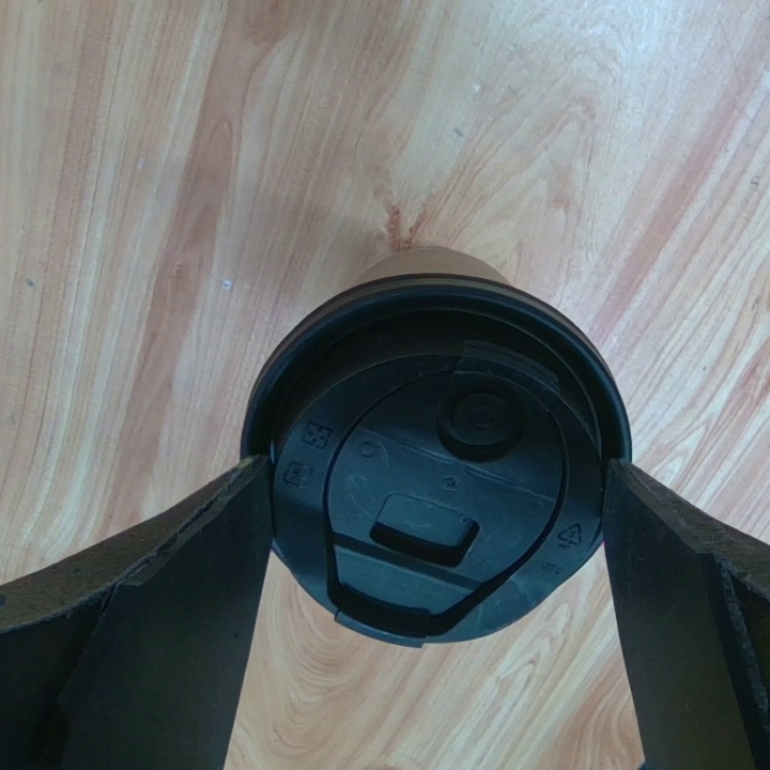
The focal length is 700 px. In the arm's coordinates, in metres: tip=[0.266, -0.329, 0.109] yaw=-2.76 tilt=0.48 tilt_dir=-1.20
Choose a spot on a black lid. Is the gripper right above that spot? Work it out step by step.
Black lid: at (440, 420)
Where the gripper would land: (439, 479)
Gap right in the picture ≈ 0.000 m
Gap up in the picture ≈ 0.016 m
Picture right, in the arm's axes = (cos(yaw), sin(yaw)) = (cos(-2.76), sin(-2.76)) = (-0.928, -0.372)
Picture up, in the arm's axes = (-sin(yaw), cos(yaw)) = (0.372, -0.928)
Move = gap right × picture right + gap up × picture up = 0.000 × (-0.928, -0.372) + 0.016 × (0.372, -0.928) = (0.006, -0.015) m
Target = tip + move = (0.266, -0.329) + (0.006, -0.015) = (0.272, -0.344) m
Distance to move = √(0.006² + (-0.015)²) = 0.016 m
Lined up (within 0.02 m)? 0.016 < 0.02, so yes
